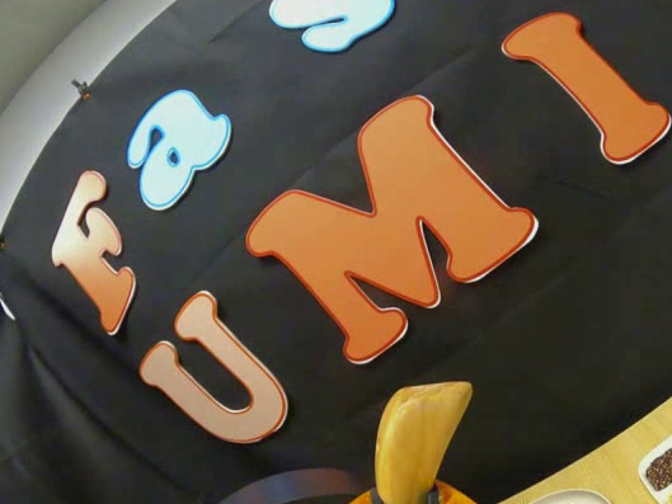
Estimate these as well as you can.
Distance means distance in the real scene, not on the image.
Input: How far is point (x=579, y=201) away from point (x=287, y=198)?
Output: roughly 43.7 cm
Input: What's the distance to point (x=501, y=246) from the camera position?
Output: roughly 54.0 cm
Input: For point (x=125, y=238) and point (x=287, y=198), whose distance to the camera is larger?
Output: point (x=125, y=238)
